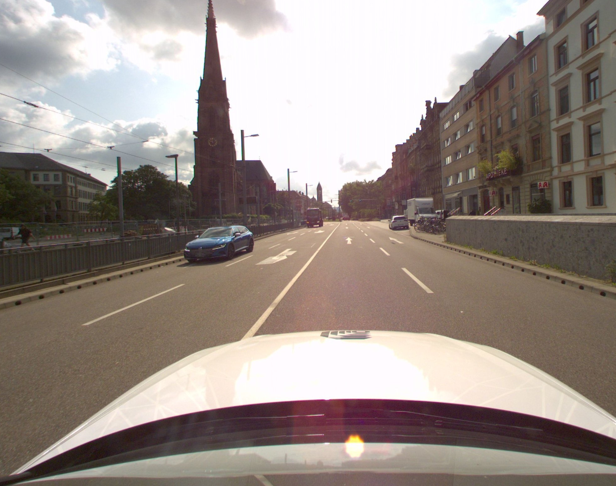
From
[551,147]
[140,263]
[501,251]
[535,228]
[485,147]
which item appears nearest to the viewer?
[535,228]

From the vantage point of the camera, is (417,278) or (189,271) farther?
(189,271)

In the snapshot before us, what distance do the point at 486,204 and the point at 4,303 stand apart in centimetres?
3818

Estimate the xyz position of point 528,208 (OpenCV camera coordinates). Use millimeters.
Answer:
(18088, -2732, 22858)

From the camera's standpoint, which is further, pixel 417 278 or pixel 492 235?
pixel 492 235

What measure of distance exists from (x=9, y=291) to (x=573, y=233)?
34.7 ft

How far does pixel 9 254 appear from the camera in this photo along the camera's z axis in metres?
4.88

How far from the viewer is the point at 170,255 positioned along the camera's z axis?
47.3ft

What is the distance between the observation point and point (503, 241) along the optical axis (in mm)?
9579

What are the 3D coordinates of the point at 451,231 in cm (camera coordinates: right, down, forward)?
(722, -55, 1449)

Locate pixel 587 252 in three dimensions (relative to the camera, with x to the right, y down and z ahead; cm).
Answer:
(616, 23, 607)

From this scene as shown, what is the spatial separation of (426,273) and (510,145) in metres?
27.1

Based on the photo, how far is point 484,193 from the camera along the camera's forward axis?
33.6m

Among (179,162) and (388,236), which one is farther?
(388,236)

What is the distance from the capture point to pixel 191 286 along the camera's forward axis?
8.29 meters

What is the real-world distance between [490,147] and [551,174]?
413 inches

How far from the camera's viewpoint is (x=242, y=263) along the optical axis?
11924 mm

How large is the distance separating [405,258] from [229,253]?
7811 mm

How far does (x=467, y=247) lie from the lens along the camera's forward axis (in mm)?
12559

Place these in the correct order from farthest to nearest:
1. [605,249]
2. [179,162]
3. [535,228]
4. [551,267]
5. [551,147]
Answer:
[551,147]
[179,162]
[535,228]
[551,267]
[605,249]

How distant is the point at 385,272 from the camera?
8.34 metres

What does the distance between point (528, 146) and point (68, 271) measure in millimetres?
31420

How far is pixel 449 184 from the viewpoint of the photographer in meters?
44.9
